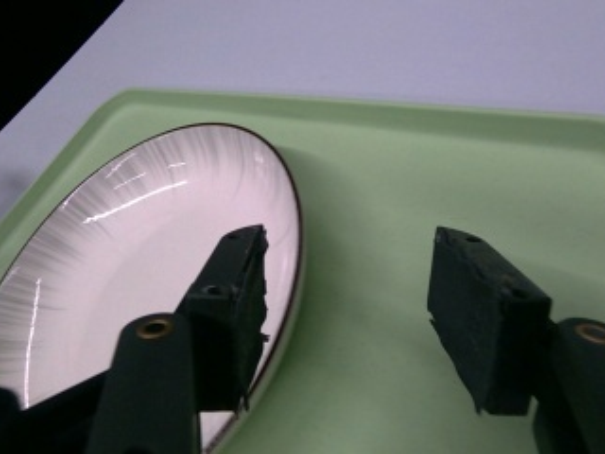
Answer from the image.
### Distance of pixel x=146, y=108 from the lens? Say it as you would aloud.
thirteen inches

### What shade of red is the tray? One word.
Green

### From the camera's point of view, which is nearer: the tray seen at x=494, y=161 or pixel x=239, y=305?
pixel x=239, y=305

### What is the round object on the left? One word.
Plate

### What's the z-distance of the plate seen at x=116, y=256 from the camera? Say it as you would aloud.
nine inches

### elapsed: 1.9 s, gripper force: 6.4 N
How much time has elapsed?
1.9 s

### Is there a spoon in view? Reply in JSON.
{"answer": "no"}

